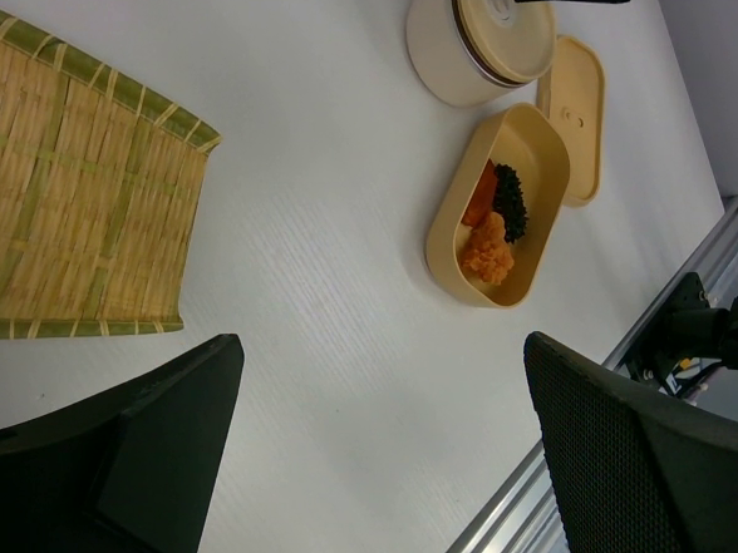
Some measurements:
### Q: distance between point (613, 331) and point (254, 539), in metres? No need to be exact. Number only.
0.45

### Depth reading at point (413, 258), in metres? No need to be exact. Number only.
0.42

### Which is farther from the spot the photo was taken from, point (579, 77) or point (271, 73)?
point (579, 77)

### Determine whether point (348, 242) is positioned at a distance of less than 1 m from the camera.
yes

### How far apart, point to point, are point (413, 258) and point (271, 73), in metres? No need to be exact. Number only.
0.18

